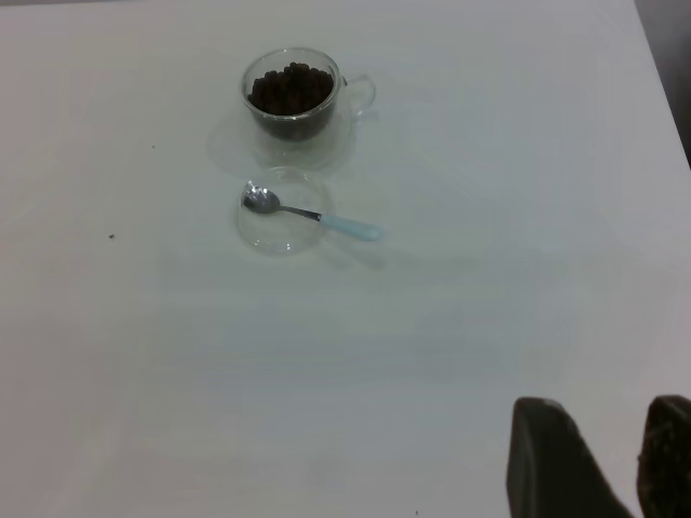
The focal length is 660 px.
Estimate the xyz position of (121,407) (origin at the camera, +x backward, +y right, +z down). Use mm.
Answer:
(-495, -163, 107)

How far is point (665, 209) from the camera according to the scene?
1.829 ft

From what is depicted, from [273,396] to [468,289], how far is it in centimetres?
17.6

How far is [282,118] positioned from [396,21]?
230 millimetres

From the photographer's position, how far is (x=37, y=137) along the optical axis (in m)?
0.64

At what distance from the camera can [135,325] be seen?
53.1 cm

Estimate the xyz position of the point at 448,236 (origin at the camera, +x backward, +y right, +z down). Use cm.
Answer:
(-55.7, 9.2, -2.4)

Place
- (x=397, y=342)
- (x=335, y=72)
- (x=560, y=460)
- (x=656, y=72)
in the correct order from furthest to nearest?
(x=656, y=72) > (x=335, y=72) > (x=397, y=342) > (x=560, y=460)

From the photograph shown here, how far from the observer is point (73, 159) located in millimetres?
627

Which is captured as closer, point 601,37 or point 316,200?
point 316,200

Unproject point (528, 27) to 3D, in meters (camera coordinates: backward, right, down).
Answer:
(-0.684, 0.194, -0.246)

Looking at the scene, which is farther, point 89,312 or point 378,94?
point 378,94

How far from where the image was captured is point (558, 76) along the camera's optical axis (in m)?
0.65

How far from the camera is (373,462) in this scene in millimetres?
462

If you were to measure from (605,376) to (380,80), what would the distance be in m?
0.35

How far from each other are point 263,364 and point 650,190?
14.14 inches

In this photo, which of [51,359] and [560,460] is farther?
[51,359]

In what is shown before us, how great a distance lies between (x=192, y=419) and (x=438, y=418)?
0.18 metres

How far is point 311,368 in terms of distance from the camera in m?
0.50

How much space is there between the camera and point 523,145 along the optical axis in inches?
23.76

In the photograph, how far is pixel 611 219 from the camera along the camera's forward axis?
1.823ft

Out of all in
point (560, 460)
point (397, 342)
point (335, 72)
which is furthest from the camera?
point (335, 72)

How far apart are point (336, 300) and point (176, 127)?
0.25 meters
